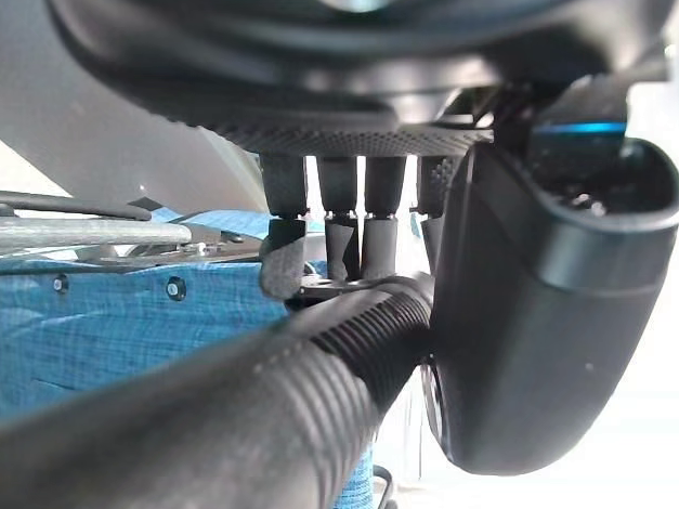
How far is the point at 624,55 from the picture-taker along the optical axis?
0.142ft

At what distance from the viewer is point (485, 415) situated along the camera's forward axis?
2.47 inches

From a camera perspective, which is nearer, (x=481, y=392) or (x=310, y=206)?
(x=481, y=392)

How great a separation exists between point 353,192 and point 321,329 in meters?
0.092

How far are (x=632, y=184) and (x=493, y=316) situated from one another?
31 mm

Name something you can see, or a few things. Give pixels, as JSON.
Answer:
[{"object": "ribbed black grip", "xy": [265, 409]}]

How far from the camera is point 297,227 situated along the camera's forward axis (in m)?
0.139

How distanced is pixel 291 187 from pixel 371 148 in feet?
0.138

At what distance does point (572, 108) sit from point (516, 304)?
1.24 inches

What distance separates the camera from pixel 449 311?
0.068 metres

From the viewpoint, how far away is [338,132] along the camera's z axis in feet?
0.236

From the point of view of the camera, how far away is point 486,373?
0.059 m

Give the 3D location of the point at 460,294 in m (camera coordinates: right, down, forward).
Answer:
(0.024, 0.008, 0.062)

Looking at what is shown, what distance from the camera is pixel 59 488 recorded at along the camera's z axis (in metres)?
0.037

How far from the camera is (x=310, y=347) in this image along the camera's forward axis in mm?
63

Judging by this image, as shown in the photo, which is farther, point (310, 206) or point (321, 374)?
point (310, 206)

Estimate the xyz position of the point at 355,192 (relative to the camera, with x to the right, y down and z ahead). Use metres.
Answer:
(0.008, -0.028, 0.150)
